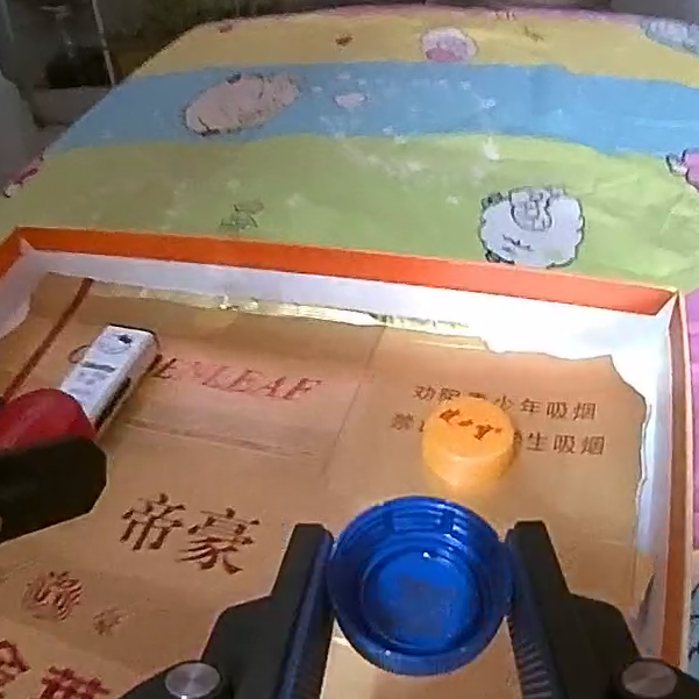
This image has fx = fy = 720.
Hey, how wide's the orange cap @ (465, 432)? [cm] About 3.0 cm.
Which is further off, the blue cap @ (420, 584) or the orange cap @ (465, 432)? The orange cap.
